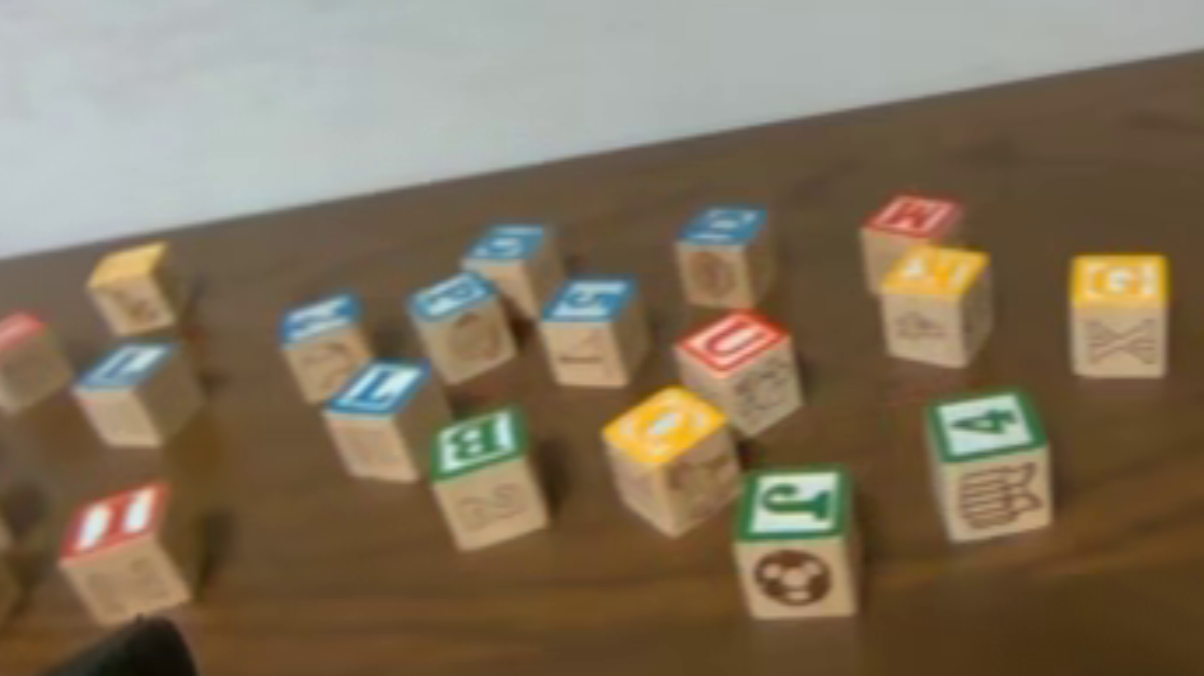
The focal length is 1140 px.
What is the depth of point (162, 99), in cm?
61.1
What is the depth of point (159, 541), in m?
0.361
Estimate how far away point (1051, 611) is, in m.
0.307
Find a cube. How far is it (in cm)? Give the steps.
Pixel: (988, 432)
Edges: (979, 397), (1000, 532)
Apparent size = sqrt((1000 - 979)^2 + (532 - 397)^2) = 137 px
Real size ≈ 4.0 cm
Distance = focal length * real size / apparent size = 1140 * 4.0 / 137 = 33.3 cm
